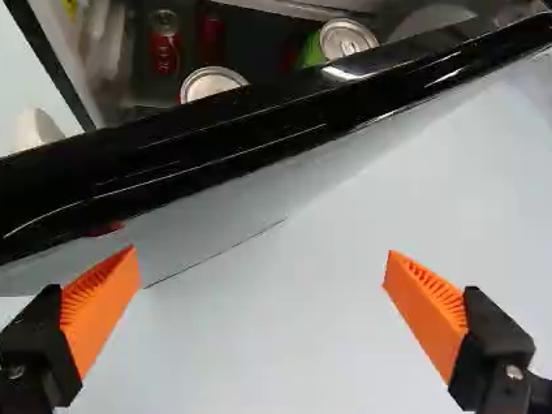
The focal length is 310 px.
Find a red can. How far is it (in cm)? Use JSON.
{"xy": [164, 26], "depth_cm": 49.0}
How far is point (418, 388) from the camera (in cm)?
93.8
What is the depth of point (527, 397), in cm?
9.7
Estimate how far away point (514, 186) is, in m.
1.29
